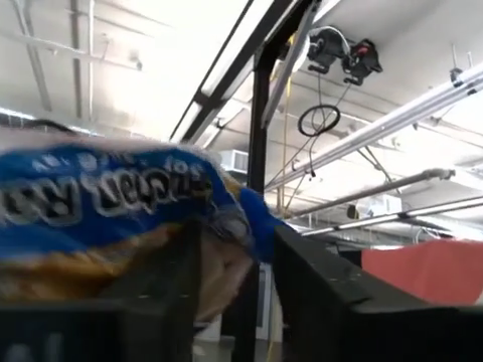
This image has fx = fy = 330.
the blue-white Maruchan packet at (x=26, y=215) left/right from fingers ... 2.5 in left.
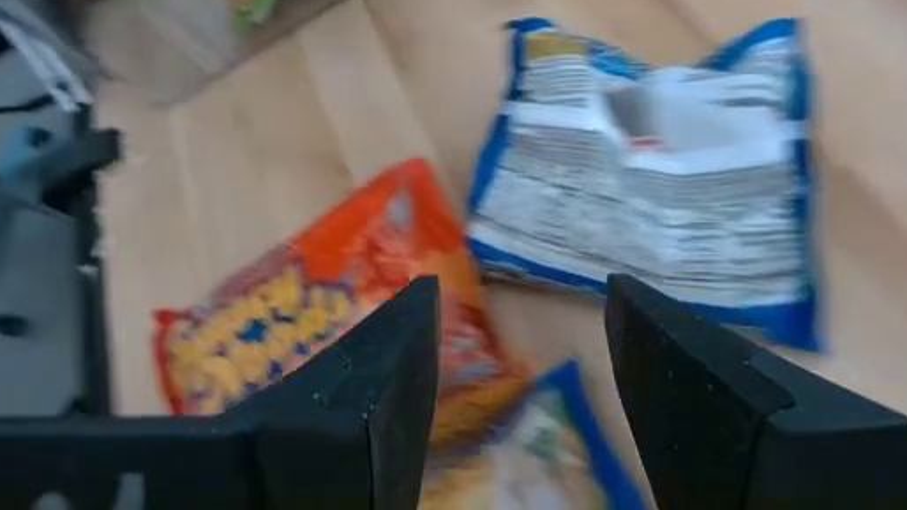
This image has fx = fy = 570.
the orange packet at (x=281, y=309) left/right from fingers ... 3.4 in left.
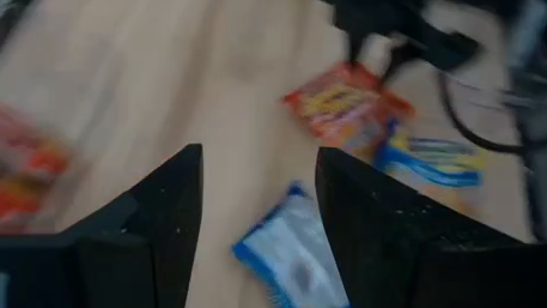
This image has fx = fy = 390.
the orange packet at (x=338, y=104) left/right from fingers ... 5.2 in right.
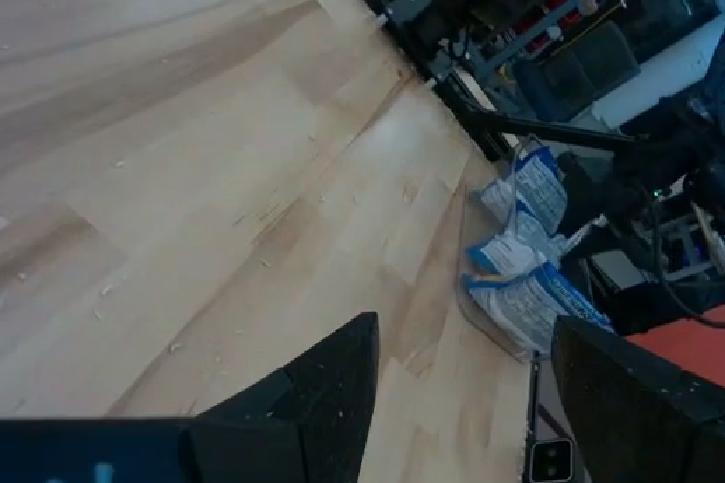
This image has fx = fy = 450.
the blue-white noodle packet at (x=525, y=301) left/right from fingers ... 3.6 in right.
